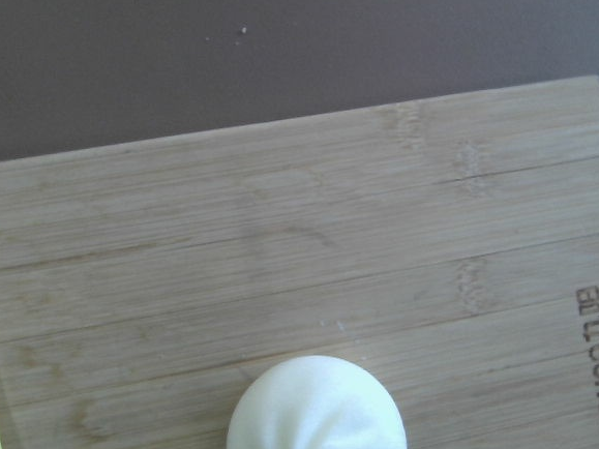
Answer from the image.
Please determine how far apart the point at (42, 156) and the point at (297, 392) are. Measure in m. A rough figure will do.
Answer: approx. 0.12 m
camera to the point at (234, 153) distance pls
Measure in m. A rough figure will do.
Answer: approx. 0.18 m
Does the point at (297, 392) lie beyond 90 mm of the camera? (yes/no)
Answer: yes
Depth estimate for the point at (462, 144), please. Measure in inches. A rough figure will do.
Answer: approx. 8 in
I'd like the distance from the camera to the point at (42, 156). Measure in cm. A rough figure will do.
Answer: approx. 17 cm
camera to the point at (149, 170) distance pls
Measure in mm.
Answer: approx. 177 mm
